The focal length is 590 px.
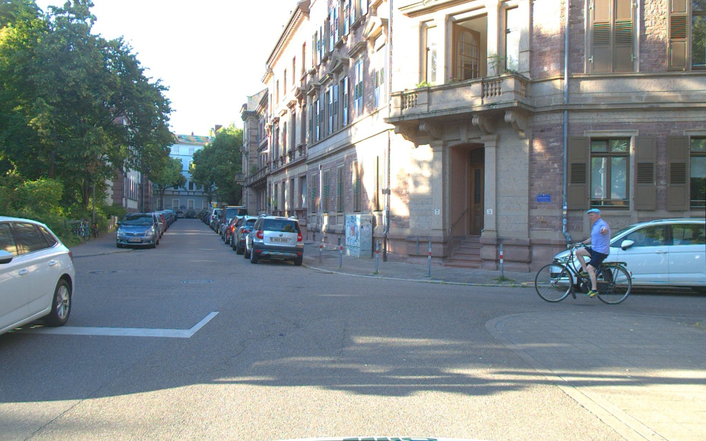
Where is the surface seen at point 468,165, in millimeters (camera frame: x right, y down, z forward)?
(3820, -1698, 20699)

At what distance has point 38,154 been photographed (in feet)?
107

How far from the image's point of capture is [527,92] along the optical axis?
1759 cm

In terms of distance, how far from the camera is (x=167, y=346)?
630 cm

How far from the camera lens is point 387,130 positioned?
865 inches

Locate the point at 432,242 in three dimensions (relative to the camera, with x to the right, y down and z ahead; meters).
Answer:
(2.48, 0.82, 19.96)

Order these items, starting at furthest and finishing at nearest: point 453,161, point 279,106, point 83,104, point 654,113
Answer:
point 279,106
point 83,104
point 453,161
point 654,113

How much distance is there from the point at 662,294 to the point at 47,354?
10.9 metres

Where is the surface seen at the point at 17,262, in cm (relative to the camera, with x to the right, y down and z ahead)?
(-379, 48, 660)

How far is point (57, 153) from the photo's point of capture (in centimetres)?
3575

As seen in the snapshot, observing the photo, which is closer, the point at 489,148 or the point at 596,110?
the point at 596,110

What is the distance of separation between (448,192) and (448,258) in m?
2.13

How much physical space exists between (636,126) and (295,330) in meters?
13.5

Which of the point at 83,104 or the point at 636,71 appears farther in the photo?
the point at 83,104

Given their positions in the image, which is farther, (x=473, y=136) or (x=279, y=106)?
(x=279, y=106)

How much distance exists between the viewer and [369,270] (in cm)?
1621

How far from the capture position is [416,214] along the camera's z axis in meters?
20.6

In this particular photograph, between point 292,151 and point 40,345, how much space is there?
34.1 meters

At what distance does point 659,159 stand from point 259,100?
2022 inches

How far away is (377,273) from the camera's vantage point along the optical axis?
14973mm

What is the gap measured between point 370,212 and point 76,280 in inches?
599

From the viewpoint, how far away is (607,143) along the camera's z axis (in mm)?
17767

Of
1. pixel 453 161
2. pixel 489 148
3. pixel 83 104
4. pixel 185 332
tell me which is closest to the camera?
pixel 185 332
